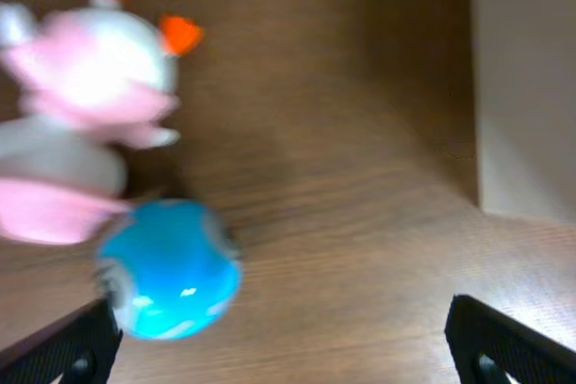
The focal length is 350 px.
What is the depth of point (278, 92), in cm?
18.5
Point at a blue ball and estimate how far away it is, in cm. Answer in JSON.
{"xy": [170, 271], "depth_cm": 12.9}
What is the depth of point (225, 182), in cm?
18.5
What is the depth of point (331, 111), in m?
0.187
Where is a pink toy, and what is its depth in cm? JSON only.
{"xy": [91, 67], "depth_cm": 13.6}
